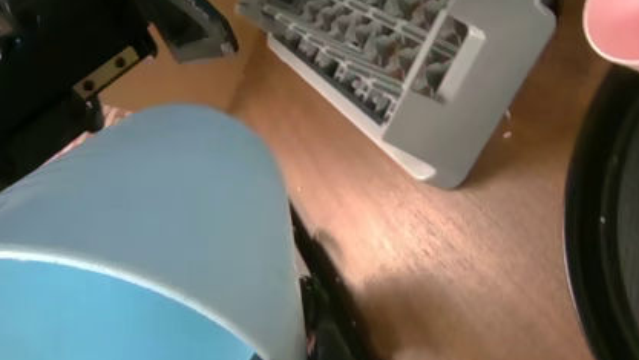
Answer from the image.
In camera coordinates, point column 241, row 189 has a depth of 11 cm.
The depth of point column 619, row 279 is 32 cm.
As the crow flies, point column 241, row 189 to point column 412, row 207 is 41 cm.
